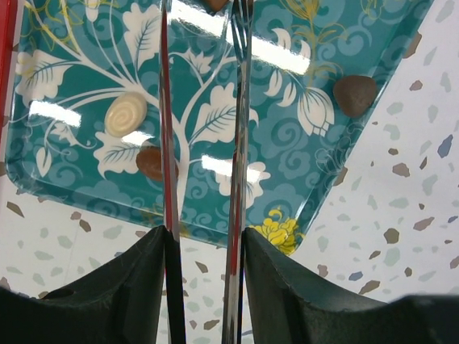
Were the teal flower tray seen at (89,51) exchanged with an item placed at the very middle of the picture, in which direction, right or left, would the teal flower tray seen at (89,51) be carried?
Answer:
right
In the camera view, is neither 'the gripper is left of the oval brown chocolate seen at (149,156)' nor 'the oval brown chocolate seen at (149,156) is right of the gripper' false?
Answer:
no
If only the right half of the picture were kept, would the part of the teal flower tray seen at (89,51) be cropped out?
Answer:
yes
